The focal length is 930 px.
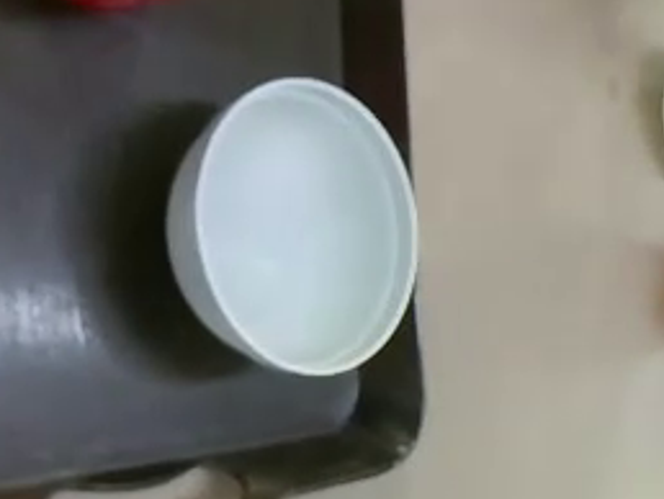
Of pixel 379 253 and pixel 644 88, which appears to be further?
pixel 644 88

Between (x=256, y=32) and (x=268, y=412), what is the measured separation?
0.172 metres

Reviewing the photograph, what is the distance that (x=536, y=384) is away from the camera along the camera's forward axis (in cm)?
55.6

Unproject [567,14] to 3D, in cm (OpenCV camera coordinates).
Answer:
(15.7, -16.5, 61.6)

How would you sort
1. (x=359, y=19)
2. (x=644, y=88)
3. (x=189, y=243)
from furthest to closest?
(x=644, y=88), (x=359, y=19), (x=189, y=243)

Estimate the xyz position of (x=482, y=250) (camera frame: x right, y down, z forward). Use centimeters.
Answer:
(8.5, 0.0, 52.7)

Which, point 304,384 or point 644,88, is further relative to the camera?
point 644,88

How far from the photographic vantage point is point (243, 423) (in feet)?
1.313

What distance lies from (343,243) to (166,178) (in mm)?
81

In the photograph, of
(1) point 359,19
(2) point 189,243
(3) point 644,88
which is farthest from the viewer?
(3) point 644,88

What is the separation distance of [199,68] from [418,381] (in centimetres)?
17.6

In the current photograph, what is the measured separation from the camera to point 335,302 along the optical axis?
39.6 cm

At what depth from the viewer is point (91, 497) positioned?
0.347m

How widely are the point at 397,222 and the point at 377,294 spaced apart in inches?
1.27

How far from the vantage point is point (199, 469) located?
38.3 centimetres

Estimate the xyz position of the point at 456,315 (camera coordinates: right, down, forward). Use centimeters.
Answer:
(6.8, 3.6, 50.9)

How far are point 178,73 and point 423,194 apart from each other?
0.162m

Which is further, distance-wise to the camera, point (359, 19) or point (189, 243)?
point (359, 19)

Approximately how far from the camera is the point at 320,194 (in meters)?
0.403

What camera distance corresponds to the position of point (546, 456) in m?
0.561

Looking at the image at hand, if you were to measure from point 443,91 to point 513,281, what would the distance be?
0.121 metres

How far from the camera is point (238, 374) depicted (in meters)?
0.400

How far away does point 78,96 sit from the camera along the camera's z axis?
358 mm
